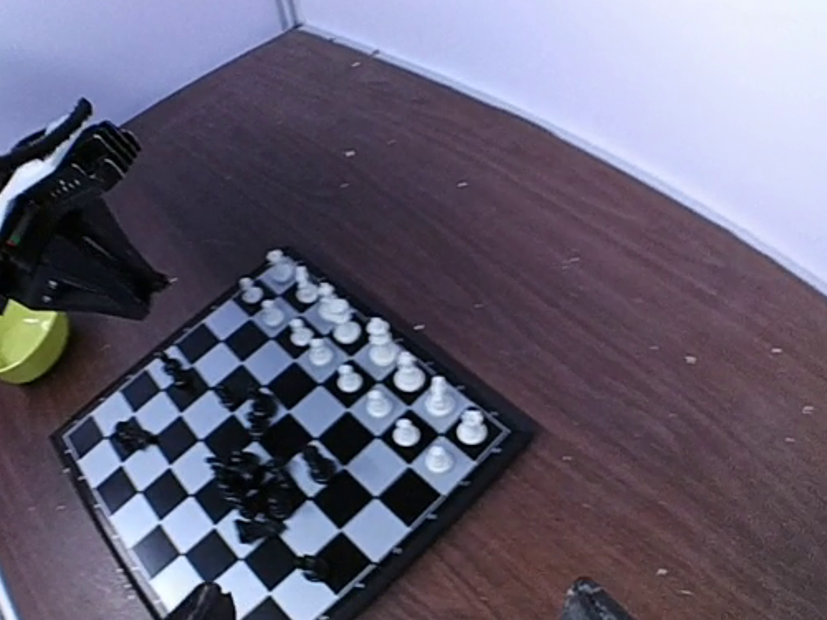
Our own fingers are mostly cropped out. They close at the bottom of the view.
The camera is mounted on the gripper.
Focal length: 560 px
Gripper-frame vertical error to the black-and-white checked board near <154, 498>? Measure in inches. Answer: Go 7.5 inches down.
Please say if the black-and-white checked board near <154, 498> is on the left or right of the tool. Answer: The black-and-white checked board near <154, 498>? left.
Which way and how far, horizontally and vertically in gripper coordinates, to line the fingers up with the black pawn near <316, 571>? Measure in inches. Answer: It's 1.8 inches to the left and 7.7 inches down.
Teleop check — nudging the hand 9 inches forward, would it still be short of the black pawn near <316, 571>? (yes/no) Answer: No.
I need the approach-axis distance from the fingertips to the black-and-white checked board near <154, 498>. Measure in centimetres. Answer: Approx. 22.6 centimetres.
